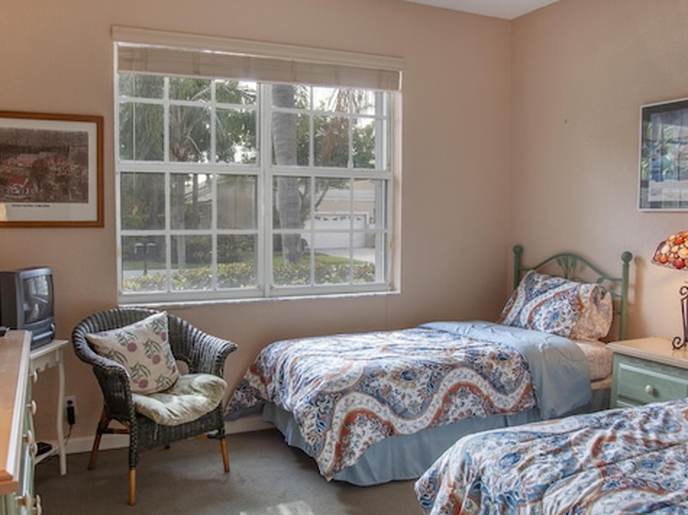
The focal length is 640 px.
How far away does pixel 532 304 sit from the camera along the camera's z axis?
4266 mm

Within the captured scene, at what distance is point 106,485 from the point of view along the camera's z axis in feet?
10.1

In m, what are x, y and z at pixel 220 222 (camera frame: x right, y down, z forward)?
(-0.78, -0.23, 4.02)

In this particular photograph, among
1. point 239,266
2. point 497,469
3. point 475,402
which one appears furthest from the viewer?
point 239,266

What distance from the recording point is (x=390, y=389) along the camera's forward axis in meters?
3.20

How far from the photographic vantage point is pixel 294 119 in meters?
4.20

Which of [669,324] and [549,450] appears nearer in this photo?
[549,450]

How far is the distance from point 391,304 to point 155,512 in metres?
2.20

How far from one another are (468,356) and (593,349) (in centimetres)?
86

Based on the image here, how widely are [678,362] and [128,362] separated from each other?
2.73 m

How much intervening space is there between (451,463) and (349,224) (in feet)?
8.23

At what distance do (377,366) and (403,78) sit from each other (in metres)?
2.17

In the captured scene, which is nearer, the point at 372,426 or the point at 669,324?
the point at 372,426

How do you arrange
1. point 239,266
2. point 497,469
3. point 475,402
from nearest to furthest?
1. point 497,469
2. point 475,402
3. point 239,266

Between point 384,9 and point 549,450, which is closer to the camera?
point 549,450

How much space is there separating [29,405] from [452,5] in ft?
12.3

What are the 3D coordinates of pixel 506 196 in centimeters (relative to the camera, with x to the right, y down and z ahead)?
(123, -47, 493)

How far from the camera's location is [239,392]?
3860 mm

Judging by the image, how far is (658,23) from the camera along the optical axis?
381cm

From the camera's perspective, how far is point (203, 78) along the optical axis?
3836mm

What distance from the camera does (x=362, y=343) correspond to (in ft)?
12.4

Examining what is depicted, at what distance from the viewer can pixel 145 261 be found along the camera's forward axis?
3824mm

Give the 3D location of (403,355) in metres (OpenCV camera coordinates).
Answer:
(0.32, 0.54, 3.50)
